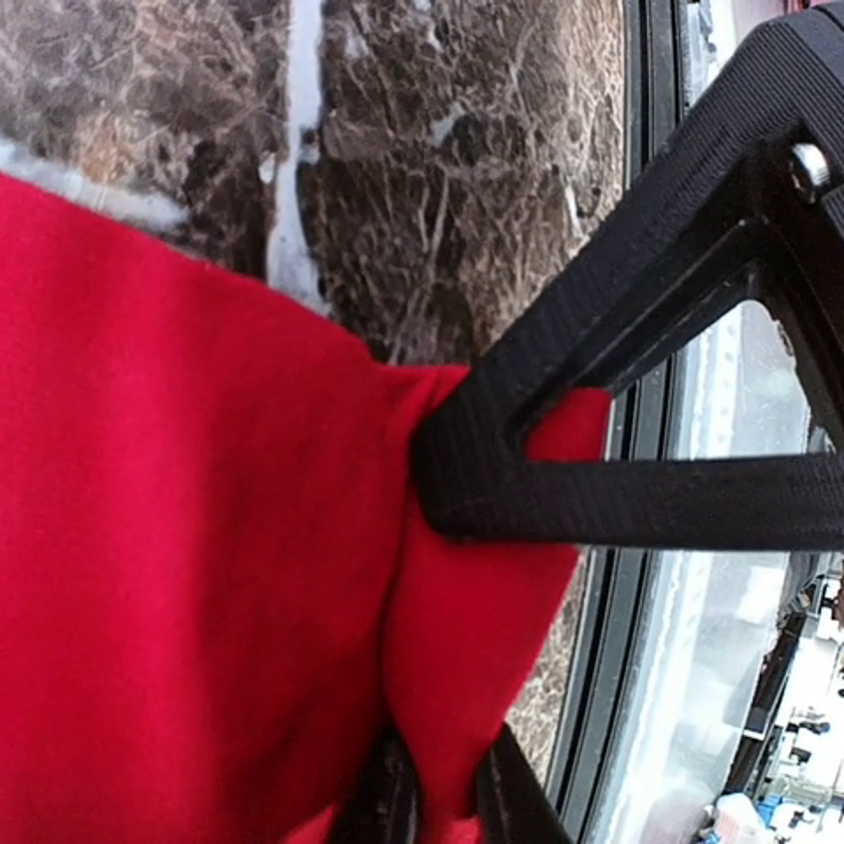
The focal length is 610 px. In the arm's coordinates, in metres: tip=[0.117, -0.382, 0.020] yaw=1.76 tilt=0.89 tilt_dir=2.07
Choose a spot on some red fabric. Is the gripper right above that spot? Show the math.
Red fabric: pixel (169, 581)
Going straight down, the gripper lands at: (431, 732)
Error right in the picture ≈ -0.040 m
Error up in the picture ≈ 0.043 m
Picture right, in the arm's axes = (cos(yaw), sin(yaw)) = (cos(1.76), sin(1.76)) = (-0.188, 0.982)
Picture up, in the arm's axes = (-sin(yaw), cos(yaw)) = (-0.982, -0.188)
Move = error right × picture right + error up × picture up = -0.040 × (-0.188, 0.982) + 0.043 × (-0.982, -0.188) = (-0.035, -0.047) m
New position = tip + move = (0.117, -0.382) + (-0.035, -0.047) = (0.082, -0.429) m
Length of the move = √((-0.035)² + (-0.047)²) = 0.059 m
Lined up (within 0.02 m)? 0.059 ≥ 0.02, so no
